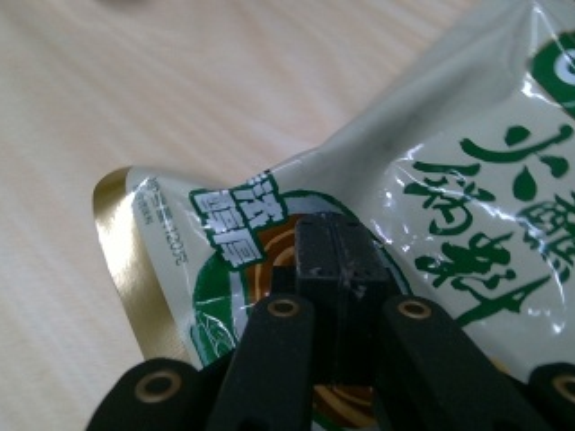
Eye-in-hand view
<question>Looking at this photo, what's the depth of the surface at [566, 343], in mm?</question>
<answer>Approximately 87 millimetres</answer>
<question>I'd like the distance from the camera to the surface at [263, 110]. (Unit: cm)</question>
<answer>Approximately 13.2 centimetres</answer>
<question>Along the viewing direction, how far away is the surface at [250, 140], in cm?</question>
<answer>Approximately 12.8 centimetres</answer>
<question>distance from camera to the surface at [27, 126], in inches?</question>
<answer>Approximately 5.3 inches</answer>
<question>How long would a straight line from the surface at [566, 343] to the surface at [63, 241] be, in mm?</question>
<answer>Approximately 137 millimetres</answer>
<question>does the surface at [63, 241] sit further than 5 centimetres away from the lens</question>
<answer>Yes</answer>
